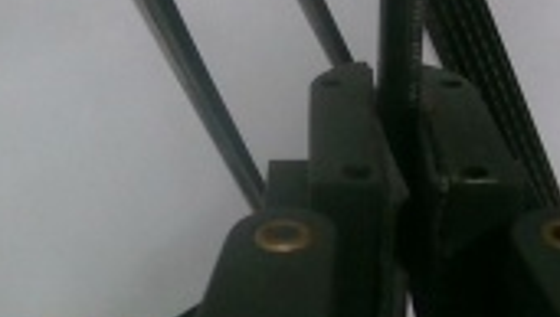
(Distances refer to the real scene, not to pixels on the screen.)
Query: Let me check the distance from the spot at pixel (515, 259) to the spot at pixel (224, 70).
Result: 129 mm
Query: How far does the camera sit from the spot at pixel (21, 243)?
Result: 163 mm
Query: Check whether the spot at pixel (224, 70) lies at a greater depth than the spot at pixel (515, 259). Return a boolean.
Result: true
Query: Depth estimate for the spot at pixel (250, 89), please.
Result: 194 mm
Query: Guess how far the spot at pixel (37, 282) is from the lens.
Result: 164 mm
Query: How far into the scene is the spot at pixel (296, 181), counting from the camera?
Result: 91 mm
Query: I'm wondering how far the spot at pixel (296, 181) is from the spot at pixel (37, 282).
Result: 95 mm
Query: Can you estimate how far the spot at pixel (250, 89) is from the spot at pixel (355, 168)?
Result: 114 mm
